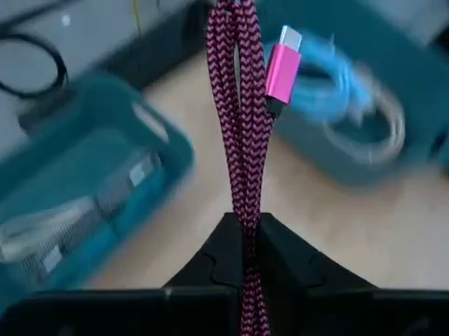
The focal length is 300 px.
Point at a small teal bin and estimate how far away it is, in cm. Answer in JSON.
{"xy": [57, 171], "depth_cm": 31.3}
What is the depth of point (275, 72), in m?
0.092
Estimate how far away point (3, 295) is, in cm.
23.6
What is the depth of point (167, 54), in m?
0.408
